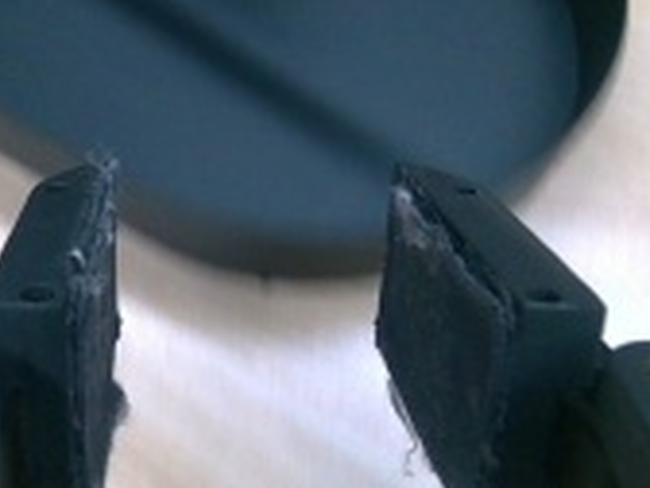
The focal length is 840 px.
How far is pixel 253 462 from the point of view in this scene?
0.610 ft

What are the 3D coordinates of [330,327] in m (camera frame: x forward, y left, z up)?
(0.201, -0.001, -0.019)

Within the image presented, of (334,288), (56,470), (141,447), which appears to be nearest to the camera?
(56,470)

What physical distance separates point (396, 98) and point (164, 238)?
75 millimetres

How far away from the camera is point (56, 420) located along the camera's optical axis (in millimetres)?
75

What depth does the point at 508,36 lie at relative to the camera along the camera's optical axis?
24.0 cm

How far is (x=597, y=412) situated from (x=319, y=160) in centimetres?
14.6

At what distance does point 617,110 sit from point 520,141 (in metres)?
0.030

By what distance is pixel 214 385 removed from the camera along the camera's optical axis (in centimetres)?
19.2

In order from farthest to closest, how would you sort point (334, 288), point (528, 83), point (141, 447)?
point (528, 83), point (334, 288), point (141, 447)

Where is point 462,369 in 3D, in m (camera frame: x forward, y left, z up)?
(0.087, -0.013, -0.012)

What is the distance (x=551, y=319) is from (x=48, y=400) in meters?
0.045

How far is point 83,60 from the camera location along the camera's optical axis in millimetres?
223

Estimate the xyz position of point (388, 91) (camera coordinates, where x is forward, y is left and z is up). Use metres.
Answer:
(0.228, -0.016, 0.041)

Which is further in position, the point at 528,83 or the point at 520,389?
the point at 528,83

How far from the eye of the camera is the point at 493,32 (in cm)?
24.0

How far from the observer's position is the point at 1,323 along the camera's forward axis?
0.071 meters

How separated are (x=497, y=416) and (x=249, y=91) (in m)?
0.158

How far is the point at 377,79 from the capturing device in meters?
0.230

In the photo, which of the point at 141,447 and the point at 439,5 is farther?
the point at 439,5

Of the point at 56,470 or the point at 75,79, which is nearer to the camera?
the point at 56,470

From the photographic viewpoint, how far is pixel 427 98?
22.8 cm
